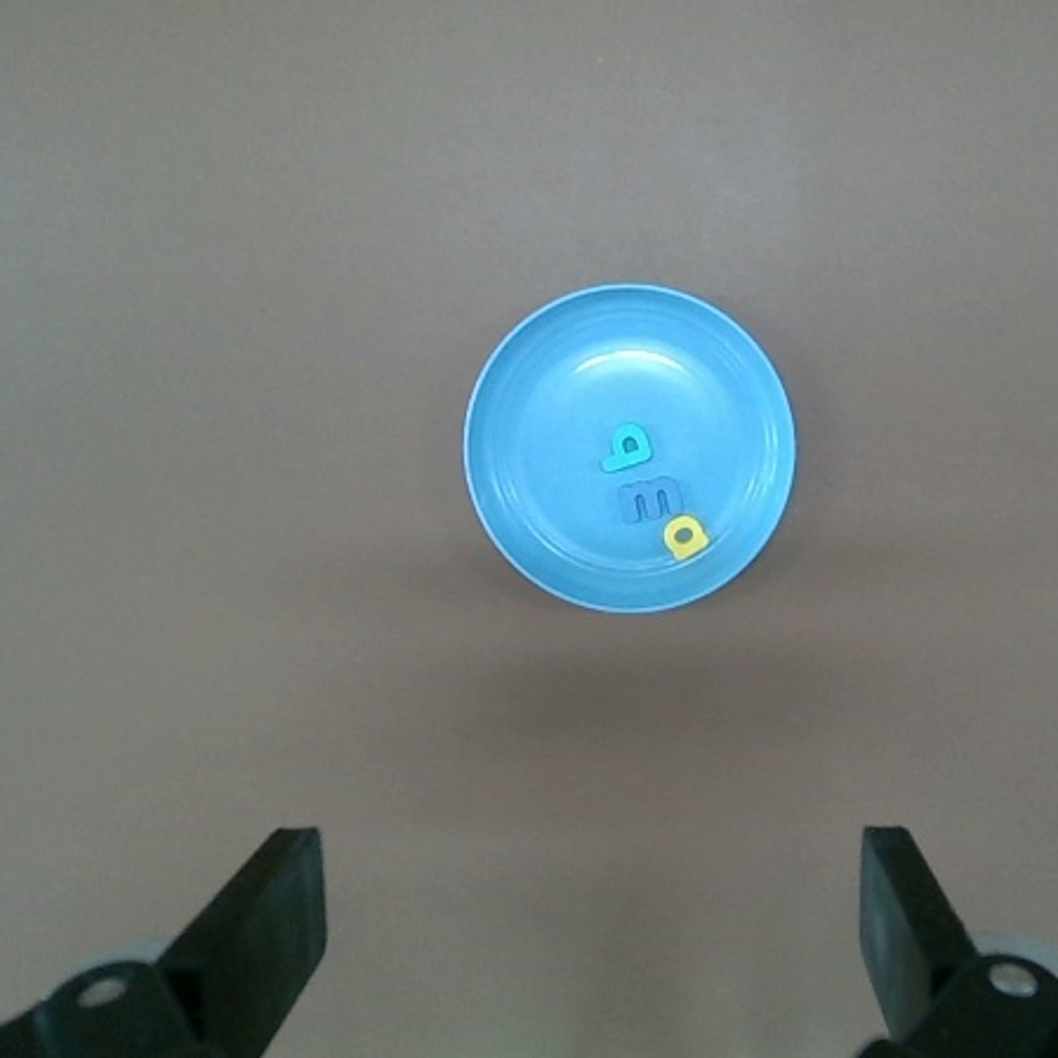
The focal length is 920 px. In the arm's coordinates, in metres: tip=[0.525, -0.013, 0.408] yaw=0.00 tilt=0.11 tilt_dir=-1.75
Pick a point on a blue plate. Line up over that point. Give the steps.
Blue plate: pixel (627, 444)
Where the gripper would land: (649, 472)
Error right in the picture ≈ -0.013 m
Error up in the picture ≈ 0.018 m
Picture right, in the arm's axes = (cos(yaw), sin(yaw)) = (cos(0.00), sin(0.00)) = (1.000, 0.000)
Picture up, in the arm's axes = (-sin(yaw), cos(yaw)) = (0.000, 1.000)
Move = error right · picture right + error up · picture up = -0.013 · (1.000, 0.000) + 0.018 · (0.000, 1.000) = (-0.013, 0.018) m
Target = tip + move = (0.525, -0.013) + (-0.013, 0.018) = (0.512, 0.005) m
Length of the move = √((-0.013)² + 0.018²) = 0.022 m
Lined up already (within 0.02 m)? 0.022 ≥ 0.02, so no
